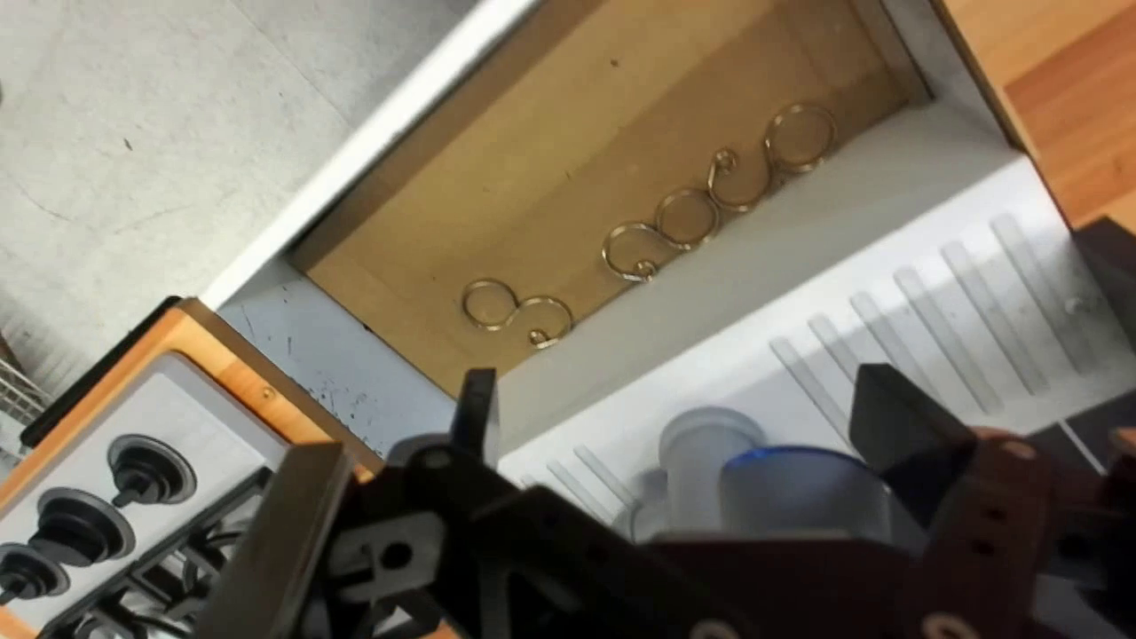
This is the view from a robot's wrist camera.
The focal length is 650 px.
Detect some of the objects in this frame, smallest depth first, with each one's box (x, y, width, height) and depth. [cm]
open drawer: [202, 0, 934, 495]; 24.4 cm
open drawer: [292, 0, 633, 394]; 34.0 cm
metal S hook: [600, 188, 121, 94]; 38.0 cm
gas stove: [0, 353, 288, 284]; 38.9 cm

